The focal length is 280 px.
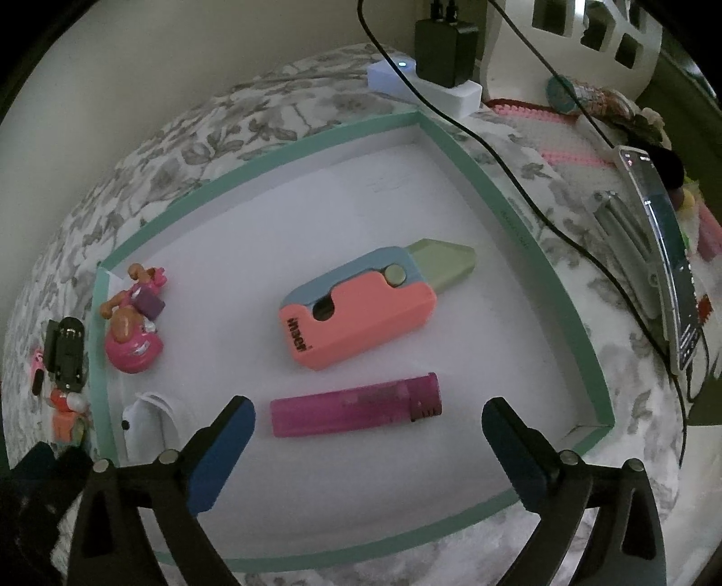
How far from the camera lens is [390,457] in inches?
4.81

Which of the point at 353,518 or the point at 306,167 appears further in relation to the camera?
the point at 306,167

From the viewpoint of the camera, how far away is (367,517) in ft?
0.372

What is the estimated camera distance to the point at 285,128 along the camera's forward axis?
0.214 metres

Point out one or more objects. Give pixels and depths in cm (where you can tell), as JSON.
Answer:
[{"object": "phone", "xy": [664, 253]}, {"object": "white smartwatch", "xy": [149, 419], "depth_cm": 13.0}, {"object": "pink dog toy", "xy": [133, 331], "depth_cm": 12.7}, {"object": "pink lighter", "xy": [357, 406], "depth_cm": 12.2}]

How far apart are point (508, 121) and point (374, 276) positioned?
0.238 m

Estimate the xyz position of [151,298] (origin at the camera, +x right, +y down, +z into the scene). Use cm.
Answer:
(-14.9, -1.3, 15.1)

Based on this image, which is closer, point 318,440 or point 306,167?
point 318,440

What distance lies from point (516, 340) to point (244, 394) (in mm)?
150

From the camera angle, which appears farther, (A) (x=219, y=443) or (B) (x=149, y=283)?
(B) (x=149, y=283)

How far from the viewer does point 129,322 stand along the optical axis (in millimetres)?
125

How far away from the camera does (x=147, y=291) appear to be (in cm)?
14.7

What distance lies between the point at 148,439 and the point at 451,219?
243mm

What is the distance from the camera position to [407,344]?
5.45 inches

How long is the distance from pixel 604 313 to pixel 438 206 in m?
0.132

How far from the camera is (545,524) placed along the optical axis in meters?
0.042

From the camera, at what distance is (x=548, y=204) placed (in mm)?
160

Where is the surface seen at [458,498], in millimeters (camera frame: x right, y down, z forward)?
(46, 90, 112)
